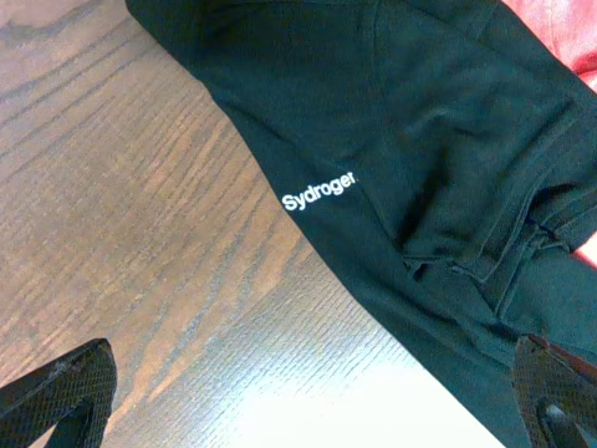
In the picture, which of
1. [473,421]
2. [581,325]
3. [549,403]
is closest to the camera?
[549,403]

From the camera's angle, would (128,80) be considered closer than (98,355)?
No

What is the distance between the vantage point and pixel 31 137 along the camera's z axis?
311 millimetres

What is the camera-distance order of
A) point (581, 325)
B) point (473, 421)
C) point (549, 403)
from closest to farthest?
1. point (549, 403)
2. point (581, 325)
3. point (473, 421)

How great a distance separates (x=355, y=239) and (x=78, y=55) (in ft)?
0.831

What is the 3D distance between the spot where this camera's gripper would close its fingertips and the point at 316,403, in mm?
240

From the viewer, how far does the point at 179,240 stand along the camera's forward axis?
31.1 cm

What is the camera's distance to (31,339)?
0.312 metres

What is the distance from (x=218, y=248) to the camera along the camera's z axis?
311 mm

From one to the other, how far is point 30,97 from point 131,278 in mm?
158

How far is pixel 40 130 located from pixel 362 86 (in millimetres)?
246

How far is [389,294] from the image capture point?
0.984ft

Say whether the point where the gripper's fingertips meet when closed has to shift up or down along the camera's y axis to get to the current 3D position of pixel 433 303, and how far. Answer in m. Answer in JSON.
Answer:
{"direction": "down", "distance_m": 0.024}

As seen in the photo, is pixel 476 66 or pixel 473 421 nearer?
pixel 476 66

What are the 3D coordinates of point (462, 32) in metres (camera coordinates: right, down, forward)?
(0.118, -0.138, 0.286)

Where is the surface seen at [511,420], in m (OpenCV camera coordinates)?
(0.163, 0.150, 0.301)

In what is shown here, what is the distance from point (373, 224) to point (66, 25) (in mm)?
279

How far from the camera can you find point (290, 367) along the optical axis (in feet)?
1.020

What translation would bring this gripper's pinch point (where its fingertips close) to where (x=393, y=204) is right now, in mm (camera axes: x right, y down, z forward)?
(68, -49, 202)

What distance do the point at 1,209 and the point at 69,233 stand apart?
5.4cm

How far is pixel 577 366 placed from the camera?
0.075 meters

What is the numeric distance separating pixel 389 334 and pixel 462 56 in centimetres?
21.3

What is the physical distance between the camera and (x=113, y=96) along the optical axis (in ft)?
1.020

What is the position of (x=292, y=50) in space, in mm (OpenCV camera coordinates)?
(-4, -128, 296)

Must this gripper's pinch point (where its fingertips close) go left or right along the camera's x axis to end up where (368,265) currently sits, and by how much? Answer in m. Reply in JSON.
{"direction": "right", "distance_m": 0.050}

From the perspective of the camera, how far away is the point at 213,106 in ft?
1.020

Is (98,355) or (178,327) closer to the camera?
(98,355)
